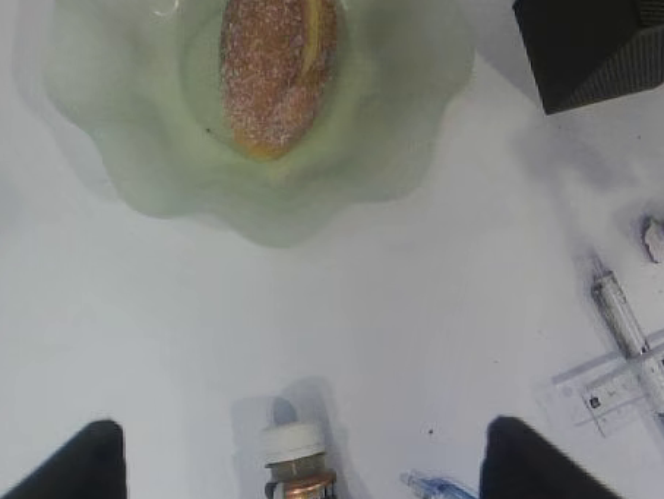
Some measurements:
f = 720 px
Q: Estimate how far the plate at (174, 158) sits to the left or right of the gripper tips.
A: 0.069 metres to the left
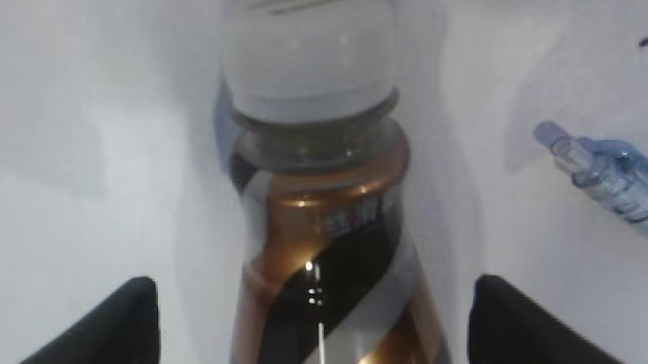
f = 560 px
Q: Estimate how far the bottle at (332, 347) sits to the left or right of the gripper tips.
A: 0.003 metres to the right
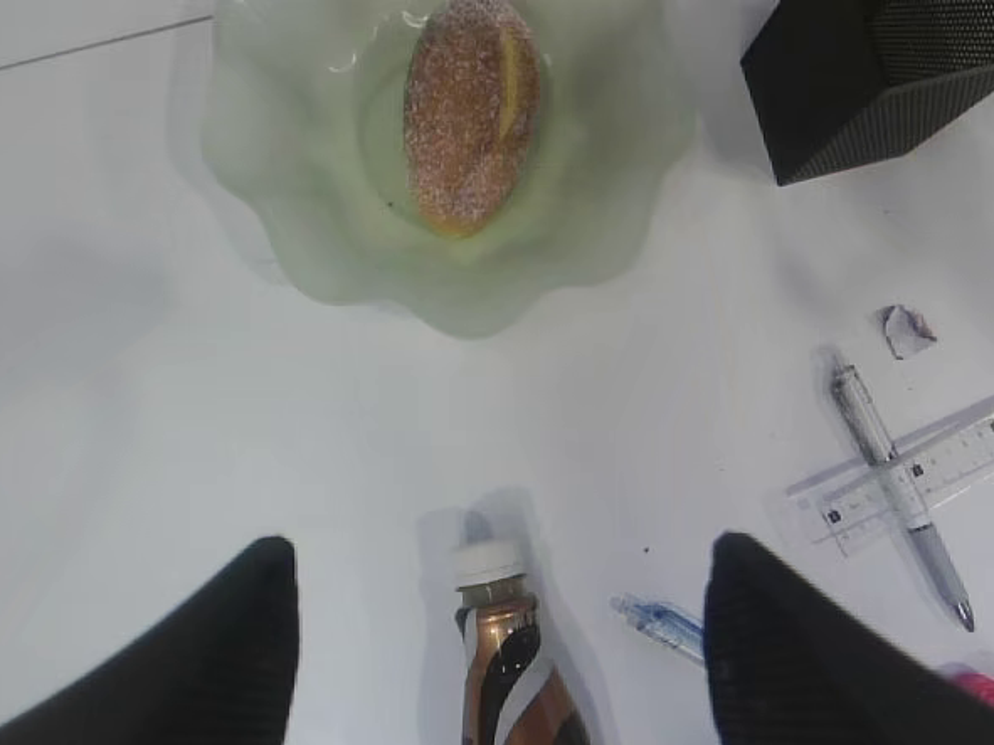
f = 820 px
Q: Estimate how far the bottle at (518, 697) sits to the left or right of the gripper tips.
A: 0.010 metres to the right
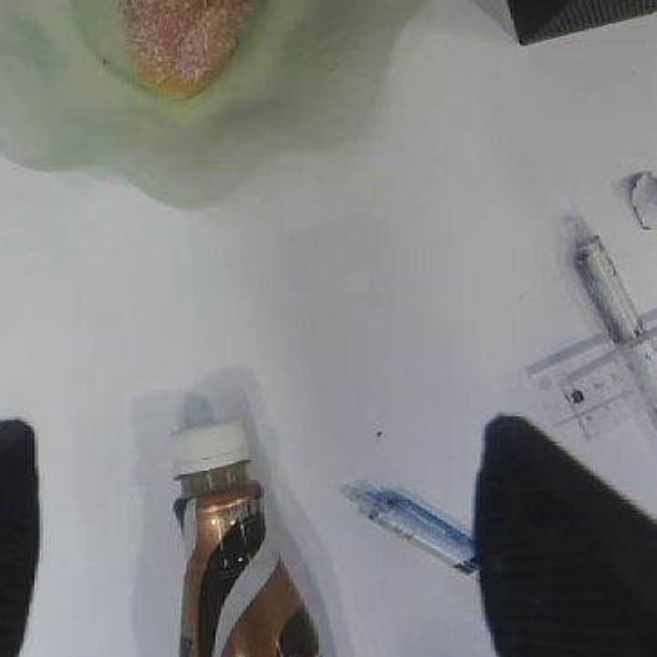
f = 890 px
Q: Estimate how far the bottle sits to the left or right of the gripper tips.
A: 0.004 metres to the left
